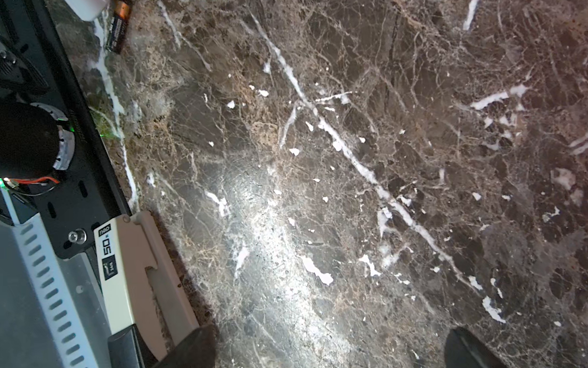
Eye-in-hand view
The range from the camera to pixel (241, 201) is 24.2 centimeters.
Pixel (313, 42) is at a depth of 22.6 centimeters.
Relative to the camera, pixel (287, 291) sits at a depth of 22.9 centimeters.
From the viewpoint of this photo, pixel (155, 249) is 25.7 centimeters away.
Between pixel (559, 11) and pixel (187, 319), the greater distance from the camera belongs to pixel (187, 319).
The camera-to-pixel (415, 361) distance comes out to 19.8 centimeters.
